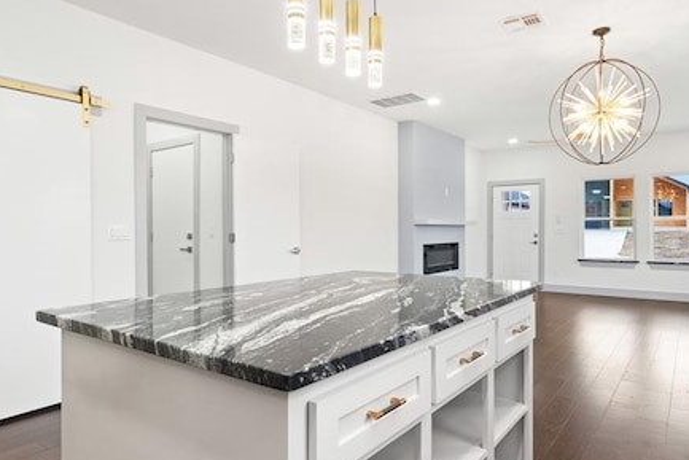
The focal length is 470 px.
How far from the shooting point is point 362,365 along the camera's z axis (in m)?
1.02

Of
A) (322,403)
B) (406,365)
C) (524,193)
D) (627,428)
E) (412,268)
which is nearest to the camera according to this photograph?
(322,403)

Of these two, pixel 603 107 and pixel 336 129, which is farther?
pixel 336 129

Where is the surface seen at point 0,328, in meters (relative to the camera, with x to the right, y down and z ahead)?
(-2.02, 0.58, 2.81)

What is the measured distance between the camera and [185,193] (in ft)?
15.4

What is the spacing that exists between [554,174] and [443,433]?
24.4 feet

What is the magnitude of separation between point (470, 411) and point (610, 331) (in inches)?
161

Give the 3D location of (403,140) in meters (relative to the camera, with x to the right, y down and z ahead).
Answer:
(0.81, -1.22, 6.41)

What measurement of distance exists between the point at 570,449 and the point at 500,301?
140cm

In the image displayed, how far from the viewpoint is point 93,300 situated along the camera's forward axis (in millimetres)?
3229

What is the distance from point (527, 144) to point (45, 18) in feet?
23.6

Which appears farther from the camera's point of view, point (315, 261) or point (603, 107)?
point (315, 261)

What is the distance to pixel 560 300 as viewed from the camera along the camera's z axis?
7247 millimetres

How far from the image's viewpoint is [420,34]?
11.5ft

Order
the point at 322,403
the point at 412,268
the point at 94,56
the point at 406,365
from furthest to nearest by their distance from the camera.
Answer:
the point at 412,268
the point at 94,56
the point at 406,365
the point at 322,403

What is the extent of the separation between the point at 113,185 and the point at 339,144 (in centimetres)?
268

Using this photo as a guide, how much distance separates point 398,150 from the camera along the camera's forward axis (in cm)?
642

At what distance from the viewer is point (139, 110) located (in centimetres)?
347

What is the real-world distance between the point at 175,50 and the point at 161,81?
309 mm

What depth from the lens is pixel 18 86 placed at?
2.85 meters

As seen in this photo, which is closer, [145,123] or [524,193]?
[145,123]

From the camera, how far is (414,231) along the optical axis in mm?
6253

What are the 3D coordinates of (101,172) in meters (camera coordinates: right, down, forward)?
(-1.68, -0.40, 3.28)
